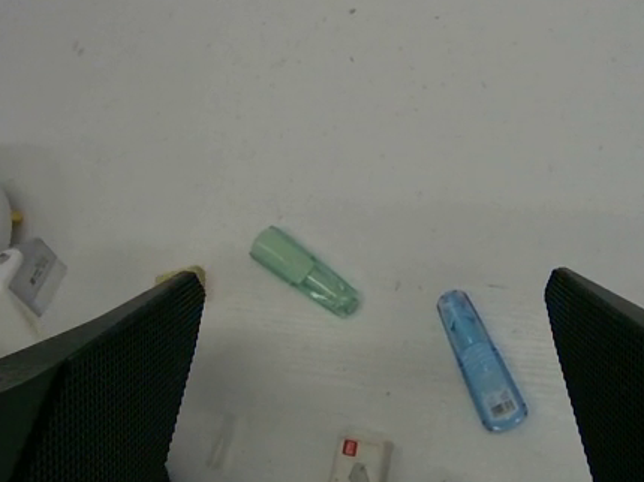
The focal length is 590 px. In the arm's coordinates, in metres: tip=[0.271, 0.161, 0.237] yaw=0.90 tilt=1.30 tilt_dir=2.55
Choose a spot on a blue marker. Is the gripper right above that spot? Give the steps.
Blue marker: pixel (502, 409)
Going straight down, the gripper lands at: (475, 378)
Offset right in the picture ≈ 0.014 m
Offset up in the picture ≈ -0.018 m
Picture right, in the arm's axes = (cos(yaw), sin(yaw)) = (cos(0.90), sin(0.90)) = (0.622, 0.783)
Picture up, in the arm's axes = (-sin(yaw), cos(yaw)) = (-0.783, 0.622)
Move = offset right * picture right + offset up * picture up = 0.014 * (0.622, 0.783) + (-0.018) * (-0.783, 0.622) = (0.023, 0.000) m
Target = tip + move = (0.271, 0.161) + (0.023, 0.000) = (0.294, 0.161) m
Distance to move = sqrt(0.023^2 + 0.000^2) = 0.023 m
Lined up (within 0.02 m)? 0.023 >= 0.02, so no
